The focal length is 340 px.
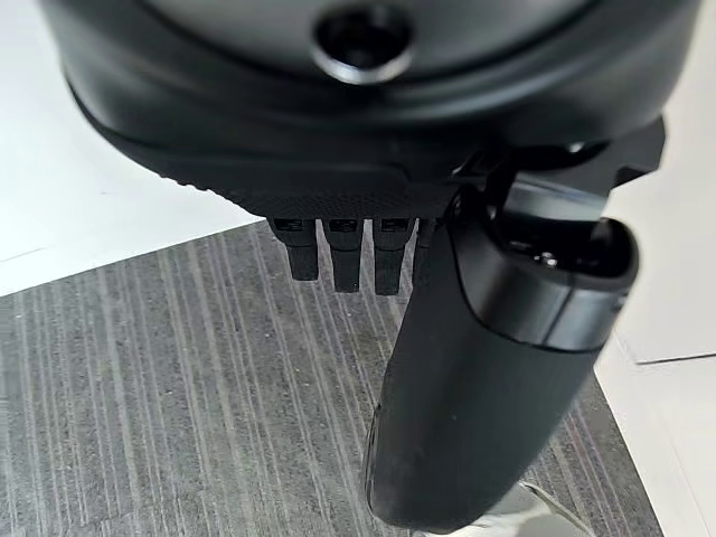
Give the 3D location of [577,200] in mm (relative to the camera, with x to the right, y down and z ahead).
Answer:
(35, -14, 58)

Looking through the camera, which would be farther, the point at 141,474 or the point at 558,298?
the point at 141,474

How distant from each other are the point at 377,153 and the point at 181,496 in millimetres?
592

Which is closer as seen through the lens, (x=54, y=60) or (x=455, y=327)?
(x=455, y=327)

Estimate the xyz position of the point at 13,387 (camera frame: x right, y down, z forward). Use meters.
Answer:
(-0.548, 0.160, 0.507)

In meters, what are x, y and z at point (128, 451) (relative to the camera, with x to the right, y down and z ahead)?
(-0.354, 0.244, 0.488)

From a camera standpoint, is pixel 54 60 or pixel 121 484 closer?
pixel 54 60

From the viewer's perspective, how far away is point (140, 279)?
551 mm

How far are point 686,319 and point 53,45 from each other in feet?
2.09

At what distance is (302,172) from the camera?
6.2 cm

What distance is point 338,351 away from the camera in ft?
1.73

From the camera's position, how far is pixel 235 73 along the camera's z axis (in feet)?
0.15

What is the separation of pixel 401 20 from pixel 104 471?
0.66 metres

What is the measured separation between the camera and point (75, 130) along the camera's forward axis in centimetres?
34.6

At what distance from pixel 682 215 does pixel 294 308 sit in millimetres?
488

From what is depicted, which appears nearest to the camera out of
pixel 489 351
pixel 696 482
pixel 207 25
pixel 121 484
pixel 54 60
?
pixel 207 25

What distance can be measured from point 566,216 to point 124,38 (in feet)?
0.23

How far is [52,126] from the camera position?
334mm

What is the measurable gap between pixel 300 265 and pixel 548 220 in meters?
0.11

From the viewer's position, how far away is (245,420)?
500 mm

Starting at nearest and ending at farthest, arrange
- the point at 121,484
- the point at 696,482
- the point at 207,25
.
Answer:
the point at 207,25, the point at 696,482, the point at 121,484

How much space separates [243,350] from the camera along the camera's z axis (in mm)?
525

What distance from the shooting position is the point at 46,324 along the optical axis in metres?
0.53
